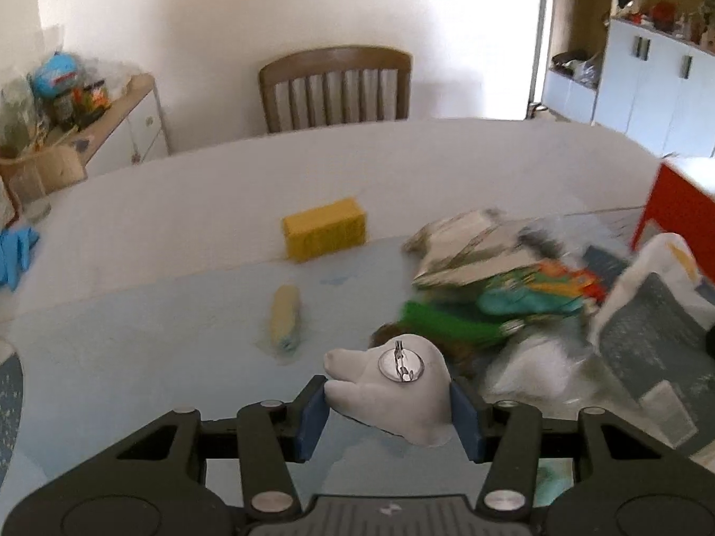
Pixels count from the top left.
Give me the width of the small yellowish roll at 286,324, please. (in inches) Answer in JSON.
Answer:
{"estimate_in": 0.9}
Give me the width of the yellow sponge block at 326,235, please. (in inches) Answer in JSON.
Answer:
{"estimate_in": 1.7}
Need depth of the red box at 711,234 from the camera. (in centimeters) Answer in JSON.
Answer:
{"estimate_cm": 25.4}
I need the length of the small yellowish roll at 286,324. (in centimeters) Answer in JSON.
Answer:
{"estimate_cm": 5.3}
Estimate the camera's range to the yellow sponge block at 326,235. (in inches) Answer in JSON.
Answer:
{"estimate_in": 13.2}
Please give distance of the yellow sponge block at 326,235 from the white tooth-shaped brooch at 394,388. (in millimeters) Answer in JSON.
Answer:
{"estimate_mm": 217}
